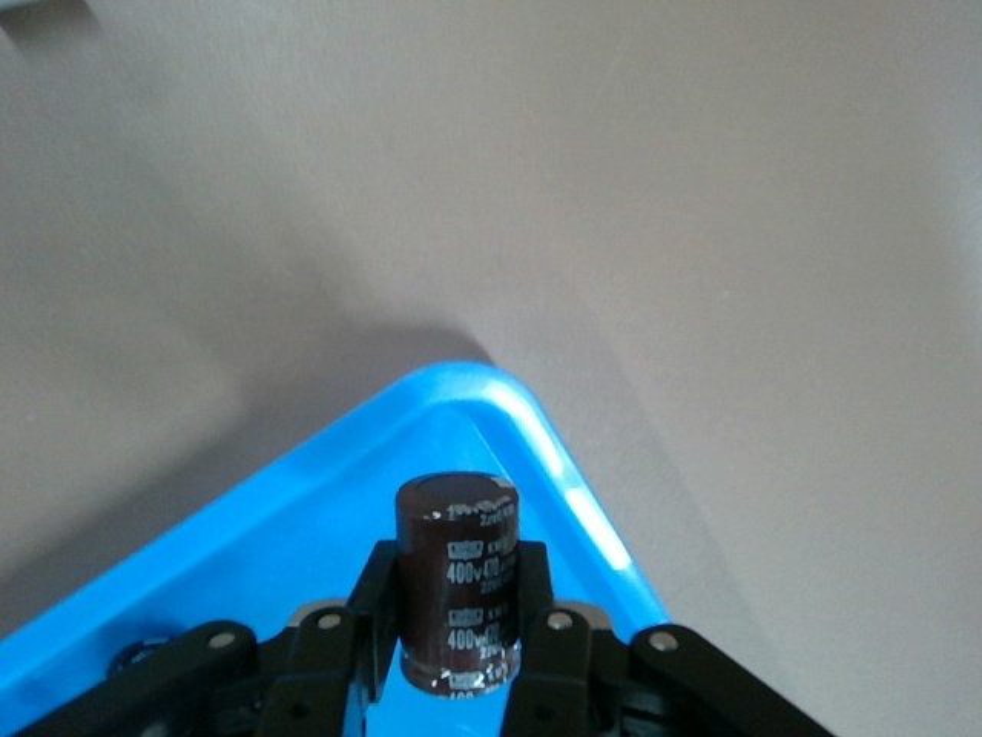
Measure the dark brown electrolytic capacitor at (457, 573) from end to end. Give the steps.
Physical size ≈ 5.0 cm
Edge pixels: (456, 473), (459, 696)
Apparent size = √((459 − 456)² + (696 − 473)²) = 223 px
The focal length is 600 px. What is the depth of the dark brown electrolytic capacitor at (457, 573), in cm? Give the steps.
Distance = focal length × physical size ÷ apparent size = 600 × 5.0 ÷ 223 = 13.5 cm
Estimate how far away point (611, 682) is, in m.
0.107
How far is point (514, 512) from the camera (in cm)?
13.8
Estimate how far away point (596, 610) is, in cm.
12.9
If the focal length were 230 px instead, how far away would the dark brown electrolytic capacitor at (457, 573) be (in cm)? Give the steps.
Distance = focal length × physical size ÷ apparent size = 230 × 5.0 ÷ 223 = 5.2 cm
